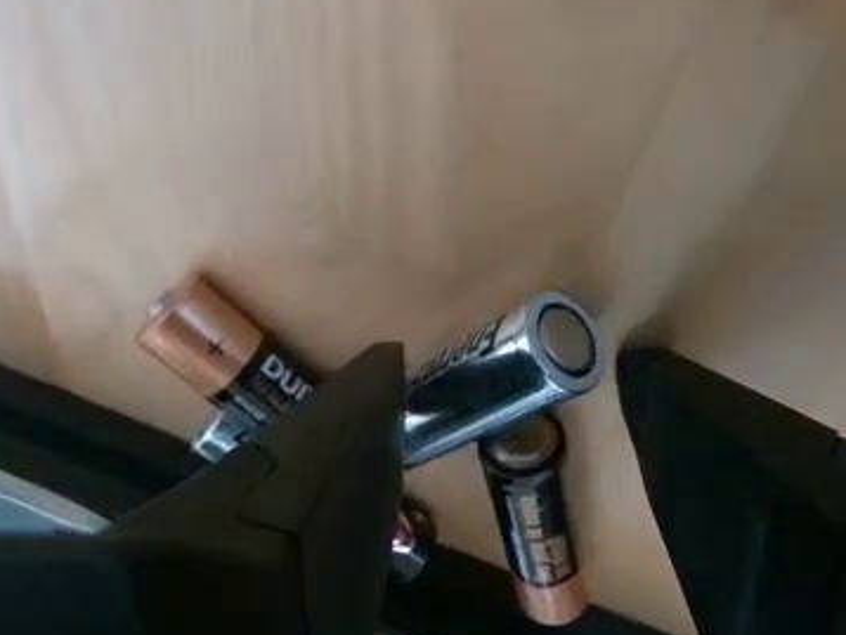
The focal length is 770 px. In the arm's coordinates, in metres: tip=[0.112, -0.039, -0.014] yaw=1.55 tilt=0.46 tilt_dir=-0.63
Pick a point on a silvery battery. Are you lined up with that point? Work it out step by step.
Silvery battery: at (509, 367)
Where the gripper would land: (526, 384)
Gap right in the image ≈ -0.001 m
Gap up in the image ≈ 0.009 m
Image right, in the arm's axes = (cos(yaw), sin(yaw)) = (cos(1.55), sin(1.55)) = (0.021, 1.000)
Image up, in the arm's axes = (-sin(yaw), cos(yaw)) = (-1.000, 0.021)
Move = gap right × image right + gap up × image up = -0.001 × (0.021, 1.000) + 0.009 × (-1.000, 0.021) = (-0.009, -0.001) m
Target = tip + move = (0.112, -0.039) + (-0.009, -0.001) = (0.103, -0.040) m
Length of the move = √((-0.009)² + (-0.001)²) = 0.009 m
Lined up (within 0.02 m)? 0.009 < 0.02, so yes
